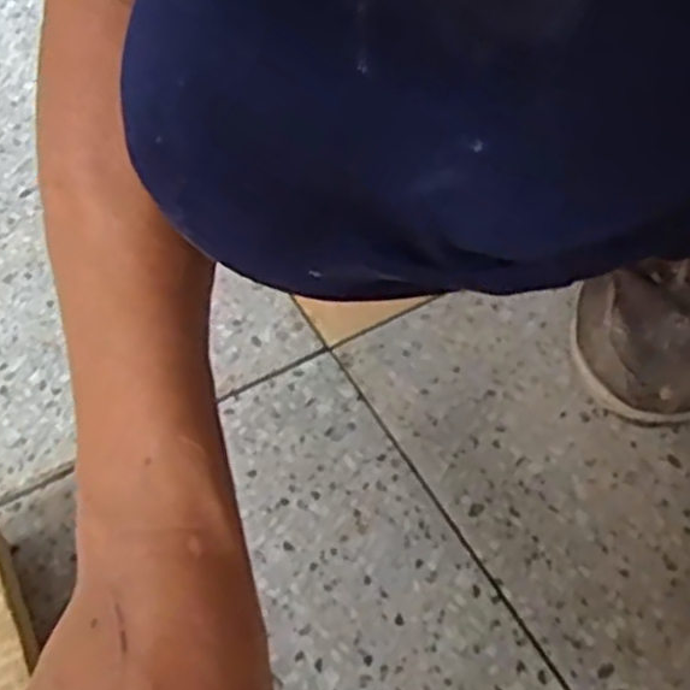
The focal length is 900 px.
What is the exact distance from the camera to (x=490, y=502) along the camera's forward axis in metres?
0.507

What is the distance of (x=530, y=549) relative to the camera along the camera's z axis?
0.492 m

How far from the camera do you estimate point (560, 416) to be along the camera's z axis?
538 mm

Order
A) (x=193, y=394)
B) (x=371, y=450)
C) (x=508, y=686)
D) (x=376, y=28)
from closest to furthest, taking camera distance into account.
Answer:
(x=376, y=28) < (x=193, y=394) < (x=508, y=686) < (x=371, y=450)

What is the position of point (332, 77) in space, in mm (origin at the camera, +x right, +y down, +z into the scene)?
(-3, -71, 233)

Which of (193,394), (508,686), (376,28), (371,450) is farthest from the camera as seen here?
(371,450)

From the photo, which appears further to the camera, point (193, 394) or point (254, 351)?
point (254, 351)

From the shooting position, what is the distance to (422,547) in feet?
1.608

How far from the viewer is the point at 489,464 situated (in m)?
0.520

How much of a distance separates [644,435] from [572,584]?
0.328 feet

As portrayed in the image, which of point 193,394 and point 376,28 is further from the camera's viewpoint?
point 193,394

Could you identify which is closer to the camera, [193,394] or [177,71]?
[177,71]

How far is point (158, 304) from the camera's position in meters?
0.334

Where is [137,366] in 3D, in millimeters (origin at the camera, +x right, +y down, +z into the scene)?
(-75, 8, 322)

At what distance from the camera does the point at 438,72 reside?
0.788 ft

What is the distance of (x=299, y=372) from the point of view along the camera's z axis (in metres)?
0.551

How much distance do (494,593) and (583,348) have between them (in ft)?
0.493

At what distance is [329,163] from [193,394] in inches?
4.74

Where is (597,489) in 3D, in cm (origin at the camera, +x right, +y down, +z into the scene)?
(13.6, 7.7, 51.2)

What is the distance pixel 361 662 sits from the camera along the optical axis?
0.458 metres

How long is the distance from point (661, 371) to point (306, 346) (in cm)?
20.3

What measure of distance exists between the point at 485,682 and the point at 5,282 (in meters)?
0.377
